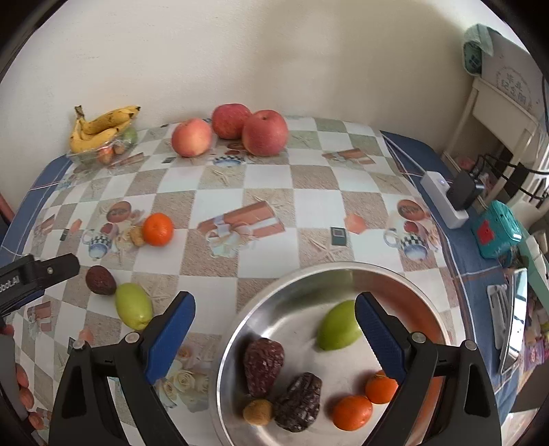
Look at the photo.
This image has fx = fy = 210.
Measured point to point, the metal bowl located at (291, 284) and pixel (138, 118) are 21 inches apart.
Pixel (353, 80) is farther from the camera than the metal bowl located at (291, 284) by 6 inches.
The distance from the camera to pixel (138, 118) is 15 inches.
Measured point to point, pixel (427, 300) and pixel (335, 228) are 5 inches apart.
Seen from the camera, pixel (283, 67) lies at a depth of 13 inches.
Relative to the camera, pixel (393, 173) is deeper than pixel (427, 300) by 6 inches.
